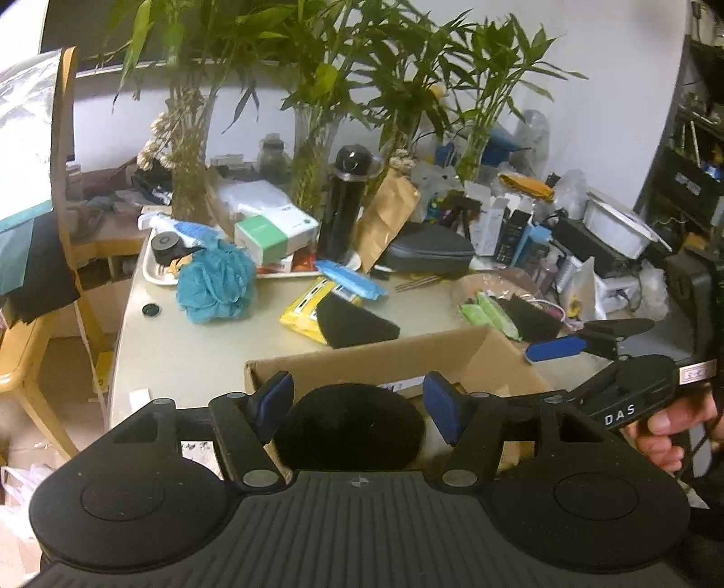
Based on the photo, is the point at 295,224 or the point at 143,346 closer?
the point at 143,346

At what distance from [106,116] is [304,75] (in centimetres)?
79.5

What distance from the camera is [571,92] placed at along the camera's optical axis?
107.6 cm

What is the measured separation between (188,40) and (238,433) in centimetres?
62.3

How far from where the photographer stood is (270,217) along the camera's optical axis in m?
0.589

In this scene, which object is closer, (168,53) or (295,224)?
(168,53)

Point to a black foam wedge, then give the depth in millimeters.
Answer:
(358, 324), 465 millimeters

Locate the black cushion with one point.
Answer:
[349,428]

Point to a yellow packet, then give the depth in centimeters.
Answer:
[303, 317], 49.0 centimeters

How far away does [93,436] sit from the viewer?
0.631m

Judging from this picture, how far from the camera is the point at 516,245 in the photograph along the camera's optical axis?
2.589 feet

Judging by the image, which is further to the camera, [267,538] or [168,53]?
[168,53]

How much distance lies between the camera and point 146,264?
20.46 inches

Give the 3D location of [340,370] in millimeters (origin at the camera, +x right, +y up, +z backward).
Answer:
(-16, -59, -281)

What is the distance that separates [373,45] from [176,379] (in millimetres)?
731

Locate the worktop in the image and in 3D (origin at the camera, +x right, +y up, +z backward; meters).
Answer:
(181,344), at (-0.257, -0.063, -0.435)

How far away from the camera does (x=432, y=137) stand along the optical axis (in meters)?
1.198

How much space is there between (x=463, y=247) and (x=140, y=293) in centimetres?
63.8

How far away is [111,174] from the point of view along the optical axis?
0.842 m

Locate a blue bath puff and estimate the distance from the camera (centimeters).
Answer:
(215, 285), 43.6 centimeters

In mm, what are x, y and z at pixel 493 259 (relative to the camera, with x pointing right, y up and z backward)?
(356, 109, -836)

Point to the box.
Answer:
(362,358)

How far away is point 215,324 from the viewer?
0.483 metres
